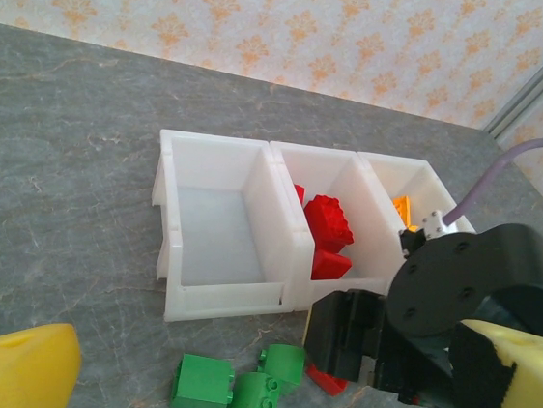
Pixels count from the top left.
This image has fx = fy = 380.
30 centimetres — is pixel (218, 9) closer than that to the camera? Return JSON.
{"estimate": false}
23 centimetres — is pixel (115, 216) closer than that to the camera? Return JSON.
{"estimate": false}
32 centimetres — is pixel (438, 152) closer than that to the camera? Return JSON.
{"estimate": false}
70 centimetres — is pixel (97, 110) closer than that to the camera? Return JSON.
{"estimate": true}
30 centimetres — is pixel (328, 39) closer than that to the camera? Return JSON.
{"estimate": false}
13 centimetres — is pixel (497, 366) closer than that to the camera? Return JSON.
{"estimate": true}
